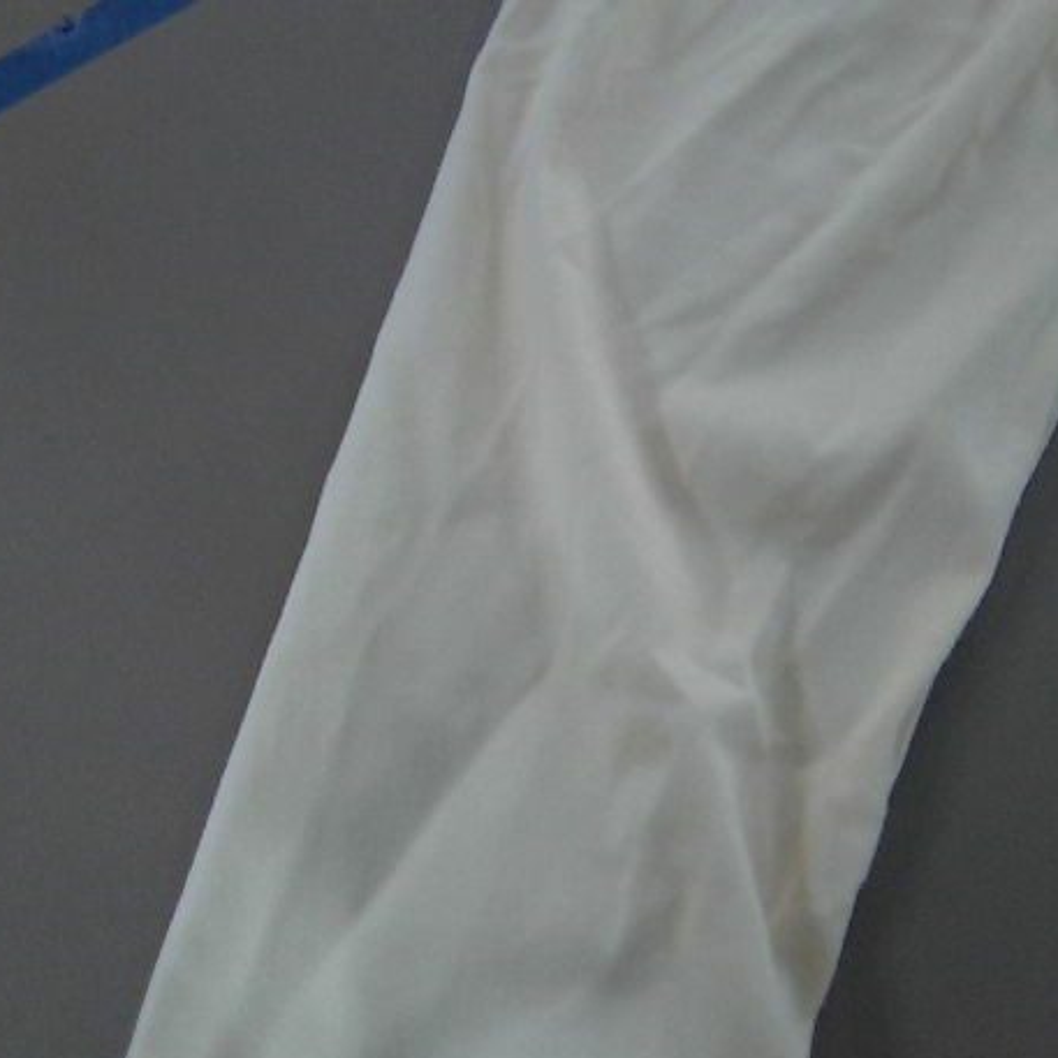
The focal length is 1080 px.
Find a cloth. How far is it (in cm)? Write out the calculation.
Position in the image: (765, 276)
Edges: (346, 438), (946, 652)
Span in the image = sqrt((946 - 346)**2 + (652 - 438)**2) = 637 px
Real span ~ 10.2 cm
Distance from the camera = focal length * real span / span in the image = 1080 * 10.2 / 637 = 17.3 cm
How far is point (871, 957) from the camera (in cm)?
16.3
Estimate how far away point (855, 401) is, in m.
0.18
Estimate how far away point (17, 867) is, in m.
0.17
